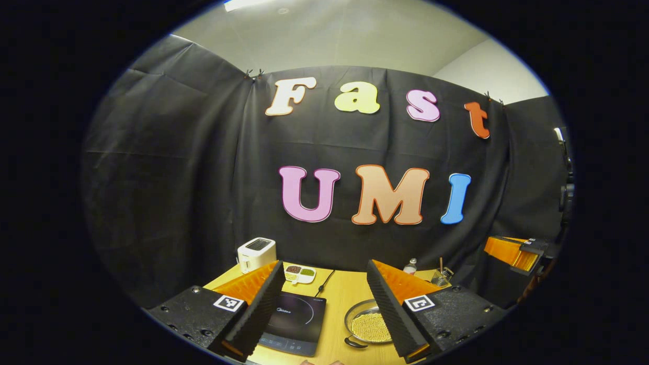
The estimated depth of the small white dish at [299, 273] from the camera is 70 centimetres.
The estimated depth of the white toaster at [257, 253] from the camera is 62 centimetres.
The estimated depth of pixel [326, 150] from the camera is 76 centimetres.
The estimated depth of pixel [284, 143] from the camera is 80 centimetres.
